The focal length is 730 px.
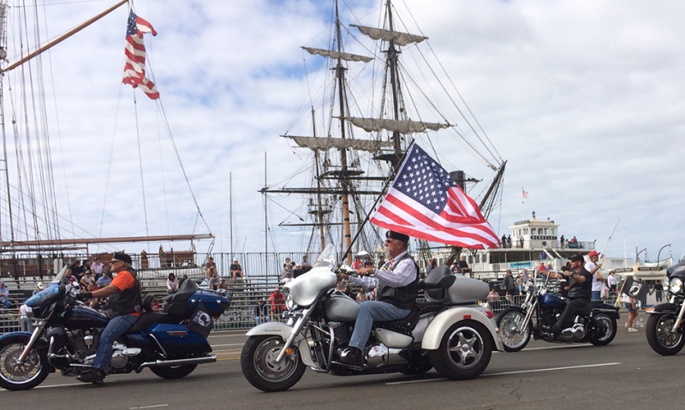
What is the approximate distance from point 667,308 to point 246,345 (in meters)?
5.96

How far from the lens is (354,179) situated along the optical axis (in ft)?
182

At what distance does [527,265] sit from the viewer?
49.5 metres

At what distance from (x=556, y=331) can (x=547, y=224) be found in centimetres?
5079

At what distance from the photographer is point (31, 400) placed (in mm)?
7496

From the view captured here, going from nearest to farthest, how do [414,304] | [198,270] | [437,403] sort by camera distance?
1. [437,403]
2. [414,304]
3. [198,270]

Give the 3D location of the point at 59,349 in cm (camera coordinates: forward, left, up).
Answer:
(823, 321, -164)

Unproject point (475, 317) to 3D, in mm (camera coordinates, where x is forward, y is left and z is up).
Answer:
(7961, -1462, -1231)

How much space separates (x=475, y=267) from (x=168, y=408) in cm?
5076

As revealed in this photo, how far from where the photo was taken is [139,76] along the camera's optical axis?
24.0 meters

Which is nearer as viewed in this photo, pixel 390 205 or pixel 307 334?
pixel 307 334

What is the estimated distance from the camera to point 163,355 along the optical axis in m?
8.66

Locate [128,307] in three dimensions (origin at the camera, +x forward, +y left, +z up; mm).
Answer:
(8547, 2528, -1211)

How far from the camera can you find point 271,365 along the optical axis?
7.33 meters

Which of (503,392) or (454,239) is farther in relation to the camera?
(454,239)

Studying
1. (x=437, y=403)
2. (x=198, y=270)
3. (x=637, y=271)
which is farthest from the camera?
(x=637, y=271)

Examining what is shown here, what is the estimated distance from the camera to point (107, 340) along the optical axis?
8.27m

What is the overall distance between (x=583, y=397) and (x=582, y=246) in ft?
177

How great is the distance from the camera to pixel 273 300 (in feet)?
66.9

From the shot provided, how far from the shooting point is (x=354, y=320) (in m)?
7.50

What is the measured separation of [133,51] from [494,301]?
564 inches

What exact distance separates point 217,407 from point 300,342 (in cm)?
111

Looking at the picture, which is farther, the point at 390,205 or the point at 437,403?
the point at 390,205
